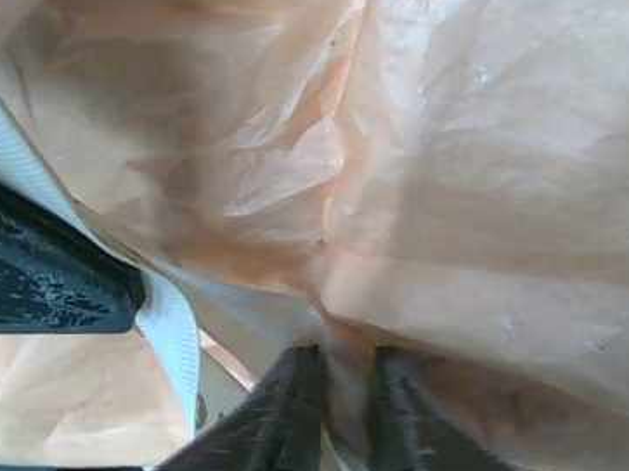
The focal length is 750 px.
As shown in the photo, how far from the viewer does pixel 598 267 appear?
11.3 cm

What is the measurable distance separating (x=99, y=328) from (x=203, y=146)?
39 mm

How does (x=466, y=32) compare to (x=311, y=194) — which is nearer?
(x=466, y=32)

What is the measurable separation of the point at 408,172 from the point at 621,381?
4.8 centimetres

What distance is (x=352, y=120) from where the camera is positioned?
0.133 meters

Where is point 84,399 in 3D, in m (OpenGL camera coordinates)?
(-0.059, -0.042, -0.196)

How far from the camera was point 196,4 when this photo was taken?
0.142 metres

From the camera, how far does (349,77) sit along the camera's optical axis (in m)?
0.133

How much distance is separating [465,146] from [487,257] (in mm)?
19

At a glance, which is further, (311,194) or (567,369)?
(311,194)

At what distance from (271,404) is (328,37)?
65mm

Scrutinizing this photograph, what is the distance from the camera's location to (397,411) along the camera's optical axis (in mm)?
106

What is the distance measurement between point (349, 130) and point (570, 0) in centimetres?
4.4

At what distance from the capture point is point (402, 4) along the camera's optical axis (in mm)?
121

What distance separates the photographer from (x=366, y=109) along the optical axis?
0.130 metres

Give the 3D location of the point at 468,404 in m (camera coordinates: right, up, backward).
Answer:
(0.027, -0.030, -0.130)

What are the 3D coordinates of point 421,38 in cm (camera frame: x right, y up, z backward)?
(1.7, 3.1, -12.0)

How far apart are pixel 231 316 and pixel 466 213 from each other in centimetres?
5.0

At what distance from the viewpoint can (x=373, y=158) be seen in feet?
0.428

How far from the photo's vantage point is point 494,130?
0.116 meters

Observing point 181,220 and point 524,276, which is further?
point 181,220
